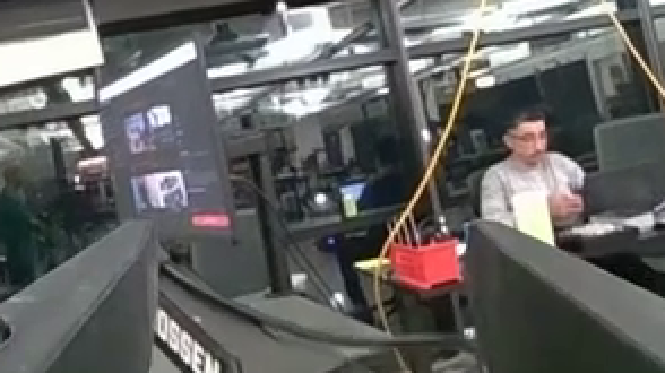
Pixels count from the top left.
What's the distance between the surface at (204, 28) and the surface at (523, 299)? Around 4.19 m.
Could you estimate how far the surface at (179, 243) is from the camera? Around 1.29 m.
Tell me how far into the scene the surface at (530, 100) sits, measured from the camera. Around 4.51 m.
does the surface at (170, 236) sit further than 2 m away from the lens
Answer yes or no. No.
